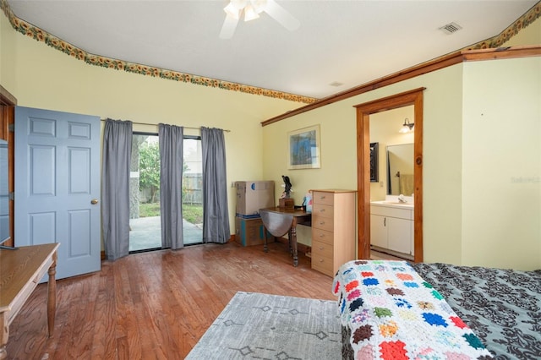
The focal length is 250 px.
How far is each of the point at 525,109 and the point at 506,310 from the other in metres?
1.91

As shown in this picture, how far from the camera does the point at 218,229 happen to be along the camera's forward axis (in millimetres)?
4320

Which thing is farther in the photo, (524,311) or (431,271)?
(431,271)

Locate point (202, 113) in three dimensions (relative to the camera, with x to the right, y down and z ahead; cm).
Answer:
(-119, -116, 432)

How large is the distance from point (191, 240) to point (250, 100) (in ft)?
9.26

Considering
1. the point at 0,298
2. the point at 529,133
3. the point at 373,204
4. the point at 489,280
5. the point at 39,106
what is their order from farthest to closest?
the point at 373,204
the point at 39,106
the point at 529,133
the point at 489,280
the point at 0,298

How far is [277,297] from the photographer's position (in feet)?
8.02

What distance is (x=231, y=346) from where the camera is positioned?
5.67 ft

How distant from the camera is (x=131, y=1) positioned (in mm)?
2391

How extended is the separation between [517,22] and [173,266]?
16.1ft

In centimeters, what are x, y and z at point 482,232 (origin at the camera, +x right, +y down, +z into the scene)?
(185, 46, 217)

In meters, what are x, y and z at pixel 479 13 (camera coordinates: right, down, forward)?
(2.15, -1.71, 2.54)

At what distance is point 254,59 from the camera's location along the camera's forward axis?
3594 millimetres

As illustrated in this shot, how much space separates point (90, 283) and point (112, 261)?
729mm

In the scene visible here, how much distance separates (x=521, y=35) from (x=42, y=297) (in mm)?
5621

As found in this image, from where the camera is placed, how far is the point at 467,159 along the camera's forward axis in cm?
214

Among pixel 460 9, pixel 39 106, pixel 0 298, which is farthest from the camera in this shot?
pixel 39 106

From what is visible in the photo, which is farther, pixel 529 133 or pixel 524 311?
pixel 529 133

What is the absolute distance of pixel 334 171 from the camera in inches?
135

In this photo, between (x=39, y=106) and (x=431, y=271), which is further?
(x=39, y=106)

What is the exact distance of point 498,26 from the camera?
9.11ft

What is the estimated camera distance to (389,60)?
3.59m

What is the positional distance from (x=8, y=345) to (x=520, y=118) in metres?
4.33
